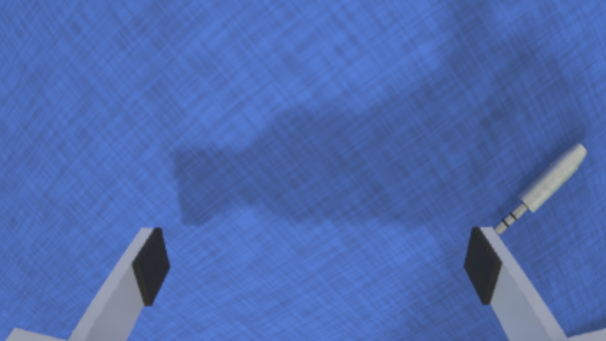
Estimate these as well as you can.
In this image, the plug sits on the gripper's right.
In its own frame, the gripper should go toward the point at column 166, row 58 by 4.3cm to the left and 5.1cm up.
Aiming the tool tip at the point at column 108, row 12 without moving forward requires 6.1cm to the left and 6.7cm up.
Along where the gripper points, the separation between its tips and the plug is 1.2cm.
